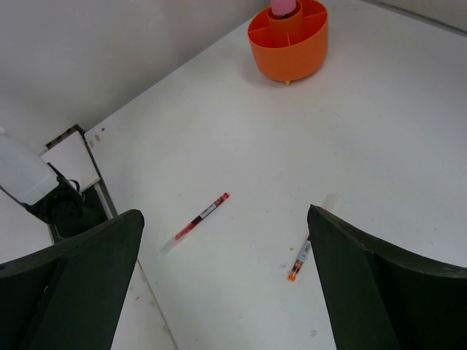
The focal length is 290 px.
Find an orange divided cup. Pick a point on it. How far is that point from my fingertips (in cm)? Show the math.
Where the fingertips would meet: at (224, 214), depth ≈ 14.9 cm
Orange divided cup: at (289, 47), depth ≈ 49.0 cm
Ahead = object depth - fingertip depth = 49.0 - 14.9 = 34.1 cm
Right of the fingertips ≈ 9.8 cm
Down from the fingertips ≈ -24.2 cm
Distance = √(ahead² + right² + down²) = √(34.1² + 9.8² + (-24.2)²) = 42.9 cm
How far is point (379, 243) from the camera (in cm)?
9.3
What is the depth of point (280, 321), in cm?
36.8
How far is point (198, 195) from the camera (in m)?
0.51
